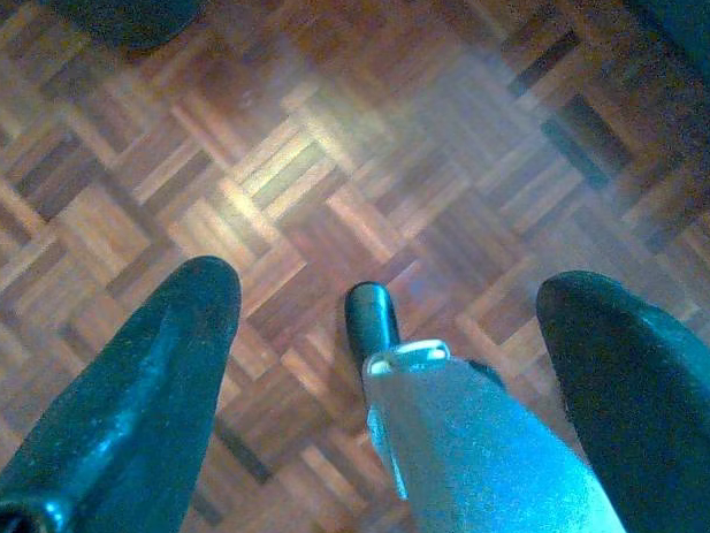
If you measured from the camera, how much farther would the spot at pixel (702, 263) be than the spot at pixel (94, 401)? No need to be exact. Just about 609 mm.
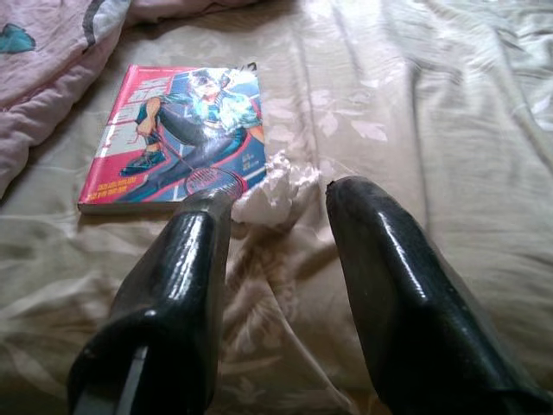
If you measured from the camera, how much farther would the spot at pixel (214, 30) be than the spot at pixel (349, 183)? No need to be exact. Just about 413 mm.
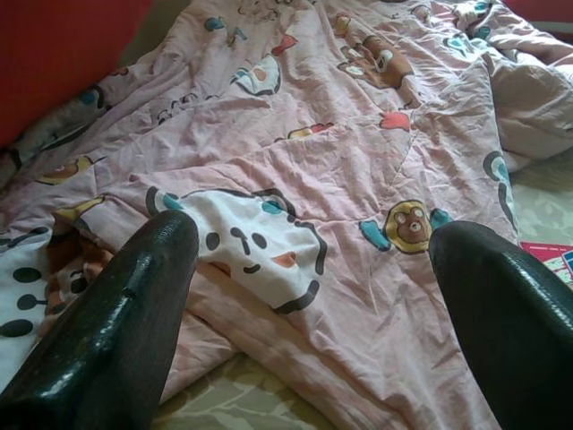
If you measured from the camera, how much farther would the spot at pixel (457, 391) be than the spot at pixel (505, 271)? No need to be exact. Just about 268 mm.
